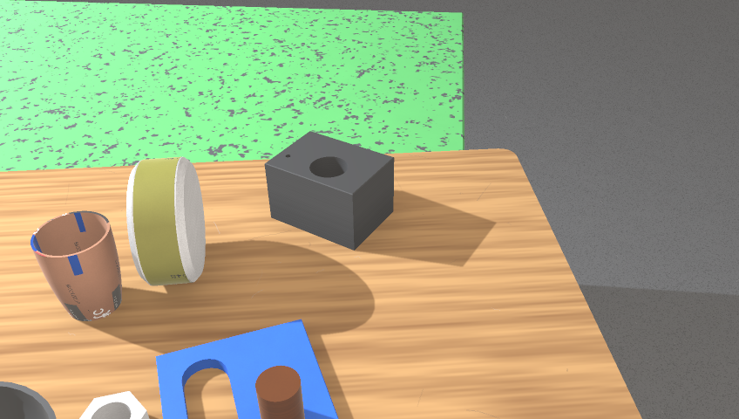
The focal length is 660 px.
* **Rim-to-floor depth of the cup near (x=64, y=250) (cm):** 5.6 cm
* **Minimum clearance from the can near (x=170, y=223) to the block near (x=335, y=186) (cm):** 4.9 cm
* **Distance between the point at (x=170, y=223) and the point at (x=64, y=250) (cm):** 8.6 cm
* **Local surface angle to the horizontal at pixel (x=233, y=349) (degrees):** 0°
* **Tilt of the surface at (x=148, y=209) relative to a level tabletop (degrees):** 44°
